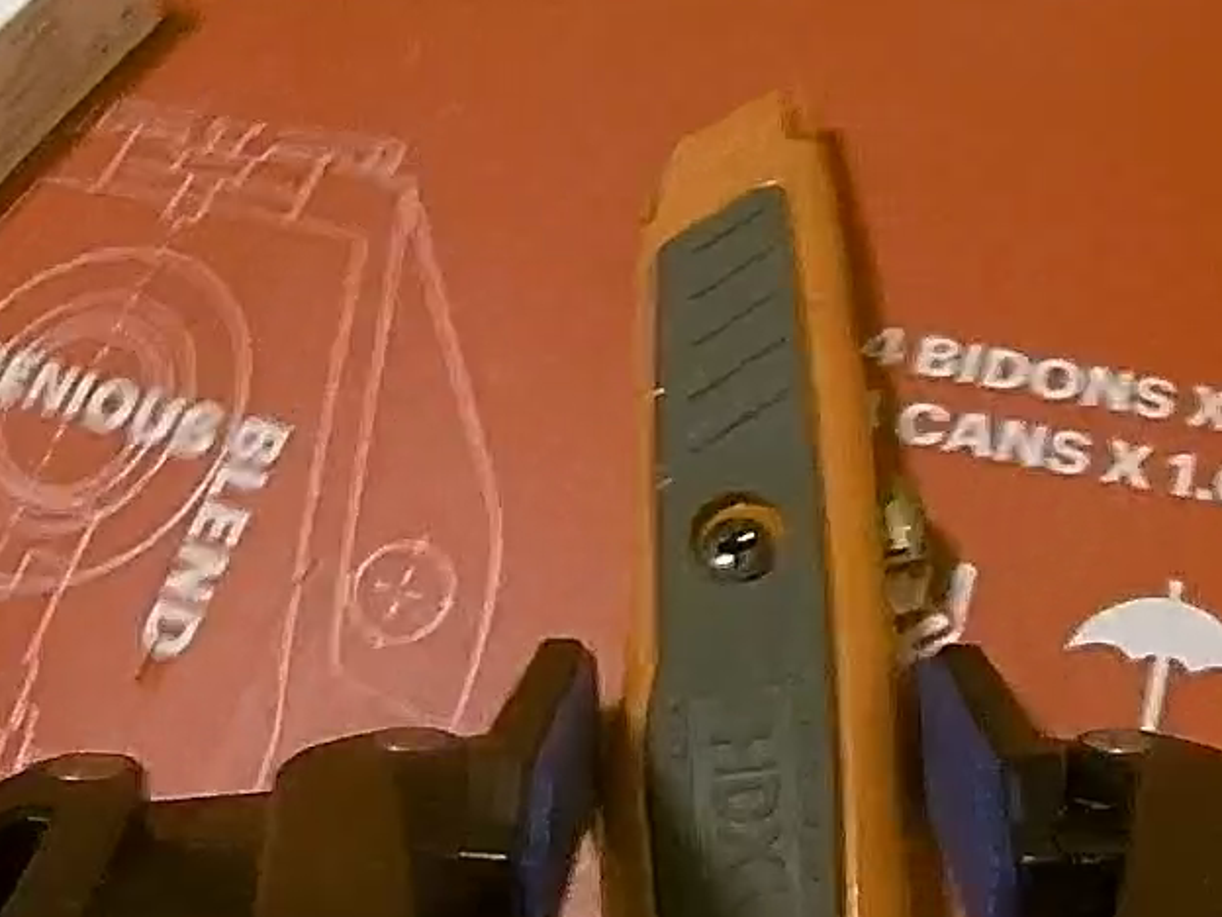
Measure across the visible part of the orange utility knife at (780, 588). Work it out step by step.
Real size ≈ 2.5 cm
Edge pixels: (637, 592), (885, 586)
Size in pixels = √((885 - 637)² + (592 - 586)²) = 248 px
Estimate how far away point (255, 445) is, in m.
0.206
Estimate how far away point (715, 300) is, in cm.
18.1
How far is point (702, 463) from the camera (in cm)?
15.6
